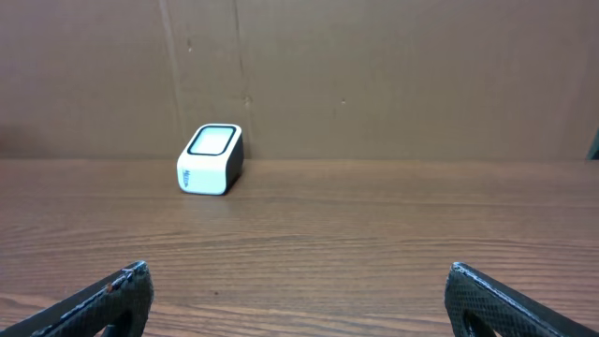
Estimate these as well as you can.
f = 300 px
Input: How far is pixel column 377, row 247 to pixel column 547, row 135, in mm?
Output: 463 mm
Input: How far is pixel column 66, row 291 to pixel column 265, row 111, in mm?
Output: 425 mm
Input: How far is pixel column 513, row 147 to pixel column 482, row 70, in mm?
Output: 173 mm
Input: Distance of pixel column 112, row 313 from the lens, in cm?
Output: 7.6 cm
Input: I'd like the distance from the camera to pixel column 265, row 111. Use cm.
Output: 61.9 cm
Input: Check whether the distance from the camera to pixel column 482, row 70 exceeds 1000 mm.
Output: no
